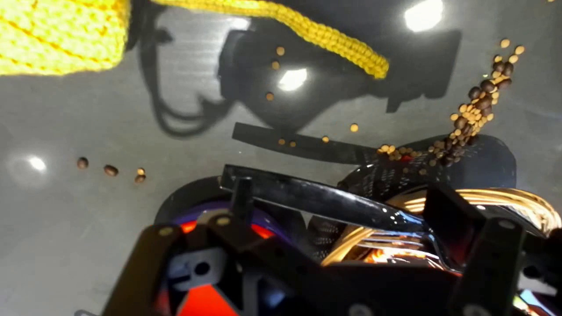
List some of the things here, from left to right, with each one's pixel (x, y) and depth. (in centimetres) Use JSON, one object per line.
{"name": "yellow crocheted item", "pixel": [44, 37], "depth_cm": 17.7}
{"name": "dark brown bean", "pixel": [82, 163], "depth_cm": 26.4}
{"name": "dark brown bean", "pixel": [111, 170], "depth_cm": 26.7}
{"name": "yellow crocheted item", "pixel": [355, 51], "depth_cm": 22.1}
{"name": "dark brown bean", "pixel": [461, 122], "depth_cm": 25.2}
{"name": "dark brown bean", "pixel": [475, 92], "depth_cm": 24.1}
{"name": "dark brown bean", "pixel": [485, 102], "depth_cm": 24.3}
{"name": "dark brown bean", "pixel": [487, 86], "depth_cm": 23.9}
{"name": "dark brown bean", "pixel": [508, 70], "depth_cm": 23.6}

